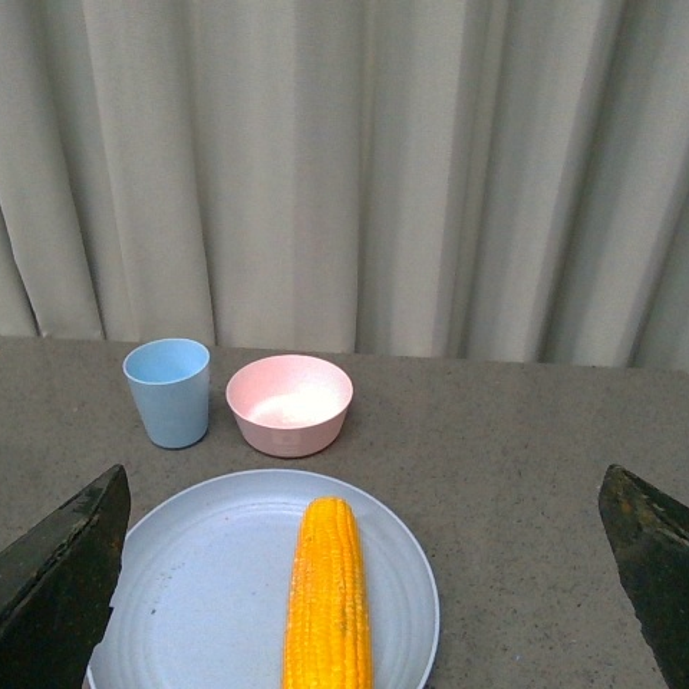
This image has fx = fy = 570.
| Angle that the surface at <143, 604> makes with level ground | 22° |
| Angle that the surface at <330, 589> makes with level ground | 2° |
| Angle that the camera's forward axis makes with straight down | 60° |
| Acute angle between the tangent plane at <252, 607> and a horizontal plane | 2° |
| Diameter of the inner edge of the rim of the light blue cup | 7.0 cm |
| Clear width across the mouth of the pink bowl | 11.2 cm |
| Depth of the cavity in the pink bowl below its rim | 4.5 cm |
